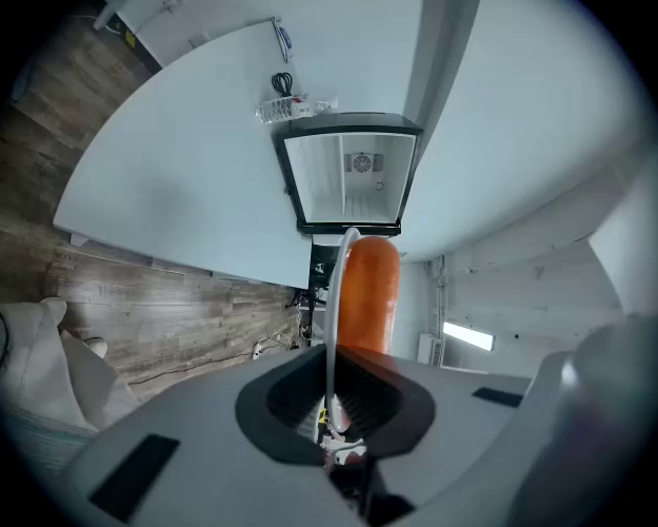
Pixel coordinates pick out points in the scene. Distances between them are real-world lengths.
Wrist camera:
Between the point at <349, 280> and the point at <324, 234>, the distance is 25.9 inches.
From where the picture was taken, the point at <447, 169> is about 36.0 inches away.
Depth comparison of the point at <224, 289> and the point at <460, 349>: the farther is the point at <460, 349>.
